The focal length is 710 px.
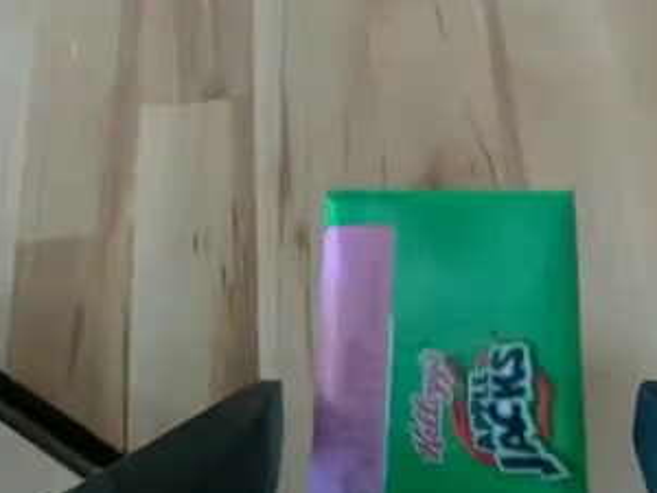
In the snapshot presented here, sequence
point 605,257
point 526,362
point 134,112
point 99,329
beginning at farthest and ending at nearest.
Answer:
point 134,112
point 99,329
point 605,257
point 526,362

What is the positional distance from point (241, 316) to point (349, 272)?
13.6cm

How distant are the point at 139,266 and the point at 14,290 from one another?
1.77 inches

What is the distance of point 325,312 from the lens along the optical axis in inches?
4.38

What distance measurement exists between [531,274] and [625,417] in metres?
0.13

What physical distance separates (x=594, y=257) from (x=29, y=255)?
19.7 cm

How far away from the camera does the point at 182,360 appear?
24.0cm

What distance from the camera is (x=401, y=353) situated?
0.10 metres

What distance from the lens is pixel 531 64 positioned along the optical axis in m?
0.26

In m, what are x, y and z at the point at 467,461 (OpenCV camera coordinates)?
(0.020, 0.031, 0.099)

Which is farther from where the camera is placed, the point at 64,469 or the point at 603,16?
the point at 603,16

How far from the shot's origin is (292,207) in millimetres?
253

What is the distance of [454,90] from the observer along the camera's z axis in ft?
0.85

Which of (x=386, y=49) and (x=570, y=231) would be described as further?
(x=386, y=49)

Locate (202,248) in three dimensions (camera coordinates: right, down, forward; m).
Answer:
(-0.043, 0.001, 0.254)

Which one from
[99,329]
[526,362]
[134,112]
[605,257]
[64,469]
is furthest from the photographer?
[134,112]

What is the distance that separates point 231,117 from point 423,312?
7.08 inches

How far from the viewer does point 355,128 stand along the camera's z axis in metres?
0.26

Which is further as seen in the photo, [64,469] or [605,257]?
[605,257]

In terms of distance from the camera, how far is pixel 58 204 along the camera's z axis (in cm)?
27.0

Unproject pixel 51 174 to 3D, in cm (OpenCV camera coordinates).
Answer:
(-10.1, -2.6, 27.5)

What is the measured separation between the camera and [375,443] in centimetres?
10.2

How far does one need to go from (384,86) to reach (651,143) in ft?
0.32
